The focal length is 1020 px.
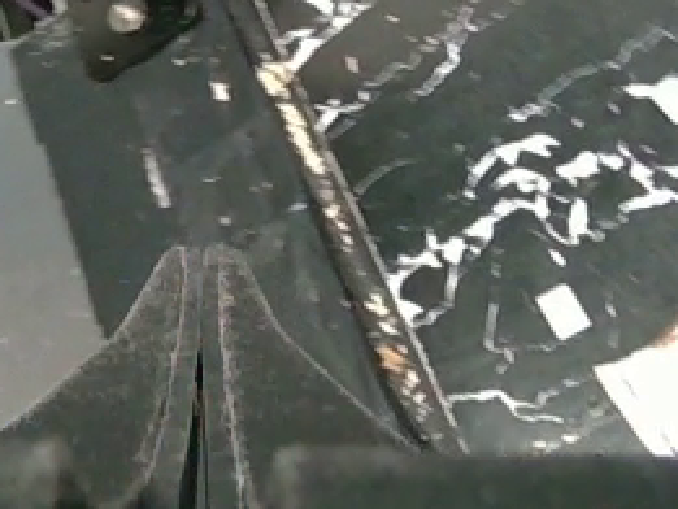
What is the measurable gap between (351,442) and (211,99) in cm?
41.1

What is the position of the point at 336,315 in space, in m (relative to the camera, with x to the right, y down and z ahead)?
(-0.002, 0.025, 0.434)

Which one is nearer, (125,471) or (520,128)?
(125,471)

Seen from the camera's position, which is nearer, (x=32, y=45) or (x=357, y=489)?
(x=357, y=489)

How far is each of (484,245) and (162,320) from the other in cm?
30.9

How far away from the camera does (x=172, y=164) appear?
1.573 ft

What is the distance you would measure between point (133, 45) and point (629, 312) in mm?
266

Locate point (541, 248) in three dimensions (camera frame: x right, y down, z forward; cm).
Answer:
(7.6, -0.3, 40.2)

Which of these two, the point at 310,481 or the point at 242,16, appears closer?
the point at 310,481

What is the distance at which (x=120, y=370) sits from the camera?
3.79 inches

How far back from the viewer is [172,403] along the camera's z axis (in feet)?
0.292

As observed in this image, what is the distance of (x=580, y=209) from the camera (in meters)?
0.398

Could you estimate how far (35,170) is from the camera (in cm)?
51.4

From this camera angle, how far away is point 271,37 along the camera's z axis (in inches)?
18.59

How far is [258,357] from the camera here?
0.335 ft

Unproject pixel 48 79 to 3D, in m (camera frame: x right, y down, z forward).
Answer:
(-0.154, -0.092, 0.523)

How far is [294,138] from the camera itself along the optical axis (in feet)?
1.498

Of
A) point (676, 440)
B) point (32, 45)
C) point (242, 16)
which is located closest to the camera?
point (676, 440)

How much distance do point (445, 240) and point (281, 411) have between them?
0.333 meters

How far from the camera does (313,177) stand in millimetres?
449

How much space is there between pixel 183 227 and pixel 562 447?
19.1 cm

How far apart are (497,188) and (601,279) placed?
53 mm

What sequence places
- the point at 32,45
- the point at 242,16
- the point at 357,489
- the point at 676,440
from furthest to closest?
the point at 32,45, the point at 242,16, the point at 676,440, the point at 357,489
